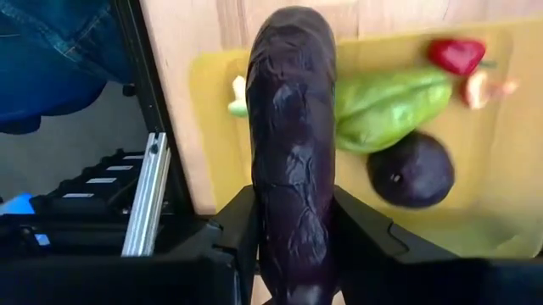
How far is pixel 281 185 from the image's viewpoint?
0.084 metres

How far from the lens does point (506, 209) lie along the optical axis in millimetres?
266

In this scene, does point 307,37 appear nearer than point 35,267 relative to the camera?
No

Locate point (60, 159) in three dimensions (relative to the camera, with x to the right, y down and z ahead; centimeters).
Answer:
(-96.3, 3.0, 124.5)

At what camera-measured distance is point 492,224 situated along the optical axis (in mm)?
269

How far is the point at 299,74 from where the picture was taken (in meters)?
0.085

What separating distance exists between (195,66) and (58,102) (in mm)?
379

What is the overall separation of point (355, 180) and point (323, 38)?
0.221 metres

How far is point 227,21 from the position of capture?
0.824ft

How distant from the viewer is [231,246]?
6.1 cm

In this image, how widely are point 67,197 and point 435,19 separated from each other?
45.6 cm

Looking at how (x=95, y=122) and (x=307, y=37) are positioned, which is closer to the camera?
(x=307, y=37)

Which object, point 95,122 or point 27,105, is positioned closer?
point 27,105

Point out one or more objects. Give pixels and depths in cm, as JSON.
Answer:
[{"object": "dark avocado", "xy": [411, 169], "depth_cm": 23.2}, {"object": "green pepper", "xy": [392, 97], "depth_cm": 20.9}, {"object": "long purple eggplant", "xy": [291, 145], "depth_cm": 8.3}, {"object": "small red pepper", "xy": [456, 55], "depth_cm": 21.0}]

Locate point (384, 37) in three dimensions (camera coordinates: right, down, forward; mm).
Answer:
(95, -98, 233)

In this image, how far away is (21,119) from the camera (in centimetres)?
52.0

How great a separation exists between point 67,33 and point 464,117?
0.432 meters

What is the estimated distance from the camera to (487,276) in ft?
0.125
